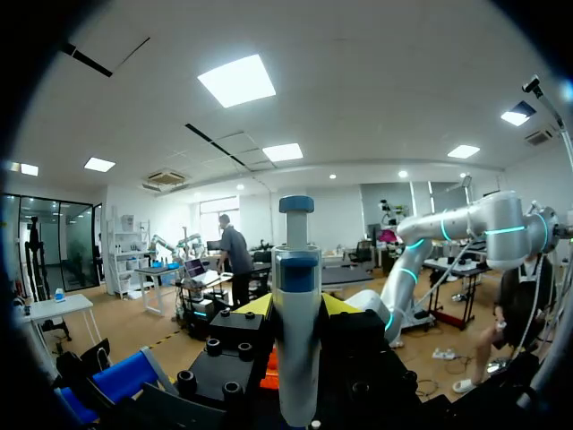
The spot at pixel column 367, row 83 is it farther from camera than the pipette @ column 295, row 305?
Yes

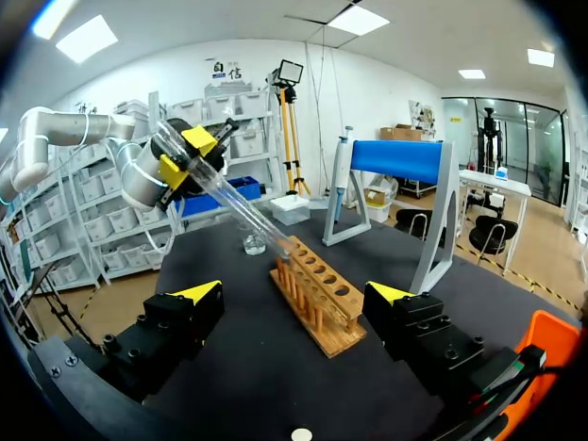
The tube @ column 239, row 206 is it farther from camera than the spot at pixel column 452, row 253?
No

